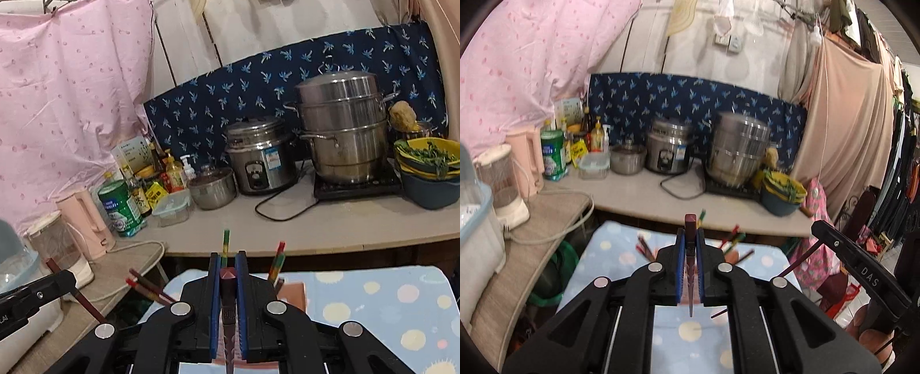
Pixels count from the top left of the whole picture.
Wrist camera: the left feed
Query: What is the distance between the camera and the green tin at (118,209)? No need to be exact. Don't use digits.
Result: Eighty-seven centimetres.
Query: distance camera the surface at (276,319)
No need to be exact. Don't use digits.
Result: Seven centimetres.
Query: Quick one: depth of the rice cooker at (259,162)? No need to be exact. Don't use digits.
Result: Eighty-five centimetres.
